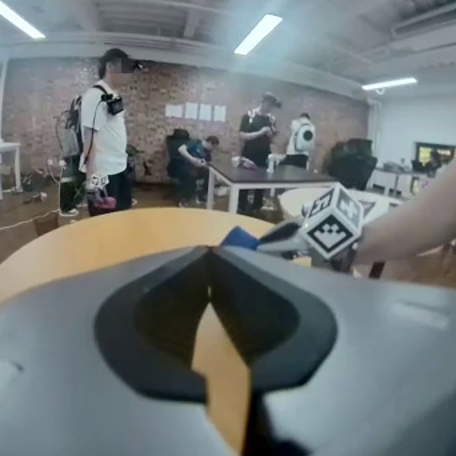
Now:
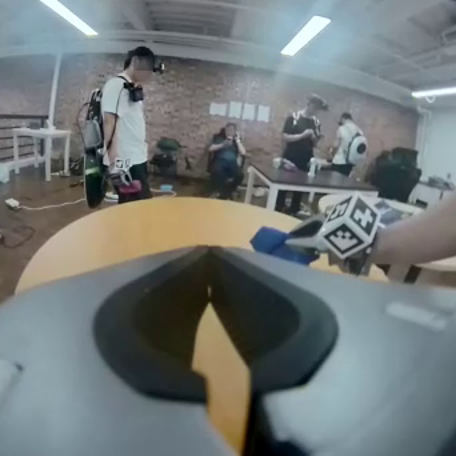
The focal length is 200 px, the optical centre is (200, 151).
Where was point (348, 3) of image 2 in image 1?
[300, 2]
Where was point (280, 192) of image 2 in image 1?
[242, 191]
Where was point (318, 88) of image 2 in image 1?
[271, 86]
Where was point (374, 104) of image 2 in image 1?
[325, 98]
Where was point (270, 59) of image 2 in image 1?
[223, 59]
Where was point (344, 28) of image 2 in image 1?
[296, 26]
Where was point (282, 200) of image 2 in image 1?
[244, 198]
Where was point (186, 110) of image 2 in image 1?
[140, 113]
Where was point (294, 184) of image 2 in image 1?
[254, 182]
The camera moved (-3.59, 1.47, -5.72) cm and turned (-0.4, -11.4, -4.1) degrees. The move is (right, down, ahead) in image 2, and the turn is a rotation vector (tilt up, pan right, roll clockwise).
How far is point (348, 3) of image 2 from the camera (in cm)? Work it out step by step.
Match in image 1: (300, 2)
Lens distortion: too large to triangulate
Depth ≈ 177.4 cm
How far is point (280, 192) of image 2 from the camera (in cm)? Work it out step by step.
Match in image 1: (242, 191)
Lens distortion: small
Without the rotation = (242, 191) rotated by (0.4, 11.4, 4.1) degrees = (283, 197)
Parallax in y = 197 - 192 = 5 px, too small to triangulate
Depth ≈ 235.8 cm
